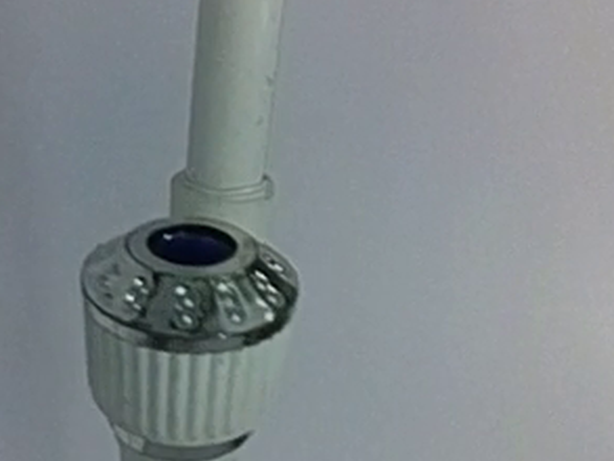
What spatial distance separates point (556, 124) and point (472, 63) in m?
0.108

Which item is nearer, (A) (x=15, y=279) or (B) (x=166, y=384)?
(B) (x=166, y=384)

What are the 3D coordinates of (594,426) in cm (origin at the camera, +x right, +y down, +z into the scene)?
(30.9, 20.4, 71.1)

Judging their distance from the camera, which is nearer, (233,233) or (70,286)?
(233,233)

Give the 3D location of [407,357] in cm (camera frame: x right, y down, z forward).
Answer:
(9.6, 11.9, 67.4)

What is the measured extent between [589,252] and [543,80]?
18.1 cm

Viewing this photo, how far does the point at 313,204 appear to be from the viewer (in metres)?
0.659

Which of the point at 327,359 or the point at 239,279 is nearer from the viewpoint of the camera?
the point at 239,279

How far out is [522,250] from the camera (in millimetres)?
697

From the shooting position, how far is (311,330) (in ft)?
2.156

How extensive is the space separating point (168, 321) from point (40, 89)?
565 millimetres

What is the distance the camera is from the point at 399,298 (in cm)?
67.3

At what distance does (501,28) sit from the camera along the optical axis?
2.279 feet

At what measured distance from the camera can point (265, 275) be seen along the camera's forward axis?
0.122 meters

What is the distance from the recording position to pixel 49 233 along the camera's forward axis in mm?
614

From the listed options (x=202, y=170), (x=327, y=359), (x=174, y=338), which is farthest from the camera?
(x=327, y=359)

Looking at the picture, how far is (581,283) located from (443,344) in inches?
6.49

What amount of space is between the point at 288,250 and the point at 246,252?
531 mm

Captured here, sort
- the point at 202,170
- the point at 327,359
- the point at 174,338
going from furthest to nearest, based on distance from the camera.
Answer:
1. the point at 327,359
2. the point at 202,170
3. the point at 174,338

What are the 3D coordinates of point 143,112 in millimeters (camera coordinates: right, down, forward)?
(-145, -107, 630)

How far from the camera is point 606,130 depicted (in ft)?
2.353

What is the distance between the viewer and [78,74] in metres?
0.620

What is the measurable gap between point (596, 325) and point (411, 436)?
0.749 feet
